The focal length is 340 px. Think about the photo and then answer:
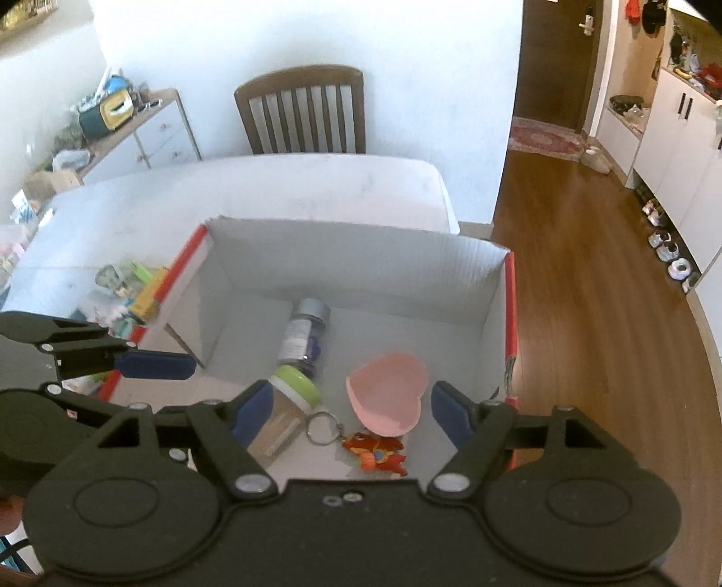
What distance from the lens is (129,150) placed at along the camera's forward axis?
87.0cm

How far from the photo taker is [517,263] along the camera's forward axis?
1.36 m

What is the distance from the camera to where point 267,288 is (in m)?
0.35

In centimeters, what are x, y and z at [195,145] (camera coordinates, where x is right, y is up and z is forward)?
(-70.5, 72.1, 124.5)

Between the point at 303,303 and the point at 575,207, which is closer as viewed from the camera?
the point at 303,303

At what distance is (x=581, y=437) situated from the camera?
69 mm

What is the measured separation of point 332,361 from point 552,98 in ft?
9.40

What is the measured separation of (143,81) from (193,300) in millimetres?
1389

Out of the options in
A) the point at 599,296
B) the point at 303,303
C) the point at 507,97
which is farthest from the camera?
the point at 599,296

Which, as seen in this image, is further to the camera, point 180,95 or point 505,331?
point 180,95

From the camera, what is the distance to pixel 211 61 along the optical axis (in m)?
0.92

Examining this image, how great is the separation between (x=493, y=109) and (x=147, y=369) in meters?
1.24

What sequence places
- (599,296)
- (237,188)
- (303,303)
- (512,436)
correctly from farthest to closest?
(599,296)
(237,188)
(303,303)
(512,436)

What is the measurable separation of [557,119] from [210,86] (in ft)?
8.49

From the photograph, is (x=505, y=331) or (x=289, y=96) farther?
(x=289, y=96)

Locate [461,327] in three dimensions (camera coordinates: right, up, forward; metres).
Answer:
(0.106, -0.019, 0.320)

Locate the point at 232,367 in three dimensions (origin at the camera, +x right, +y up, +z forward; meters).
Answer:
(-0.123, -0.060, 0.319)

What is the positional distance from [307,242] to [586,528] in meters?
0.28

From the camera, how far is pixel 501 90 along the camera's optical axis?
0.89 metres

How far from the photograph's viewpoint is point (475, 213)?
1349 mm

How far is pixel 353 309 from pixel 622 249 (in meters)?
1.79

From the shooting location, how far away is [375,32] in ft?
2.65

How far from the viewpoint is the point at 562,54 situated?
1618mm
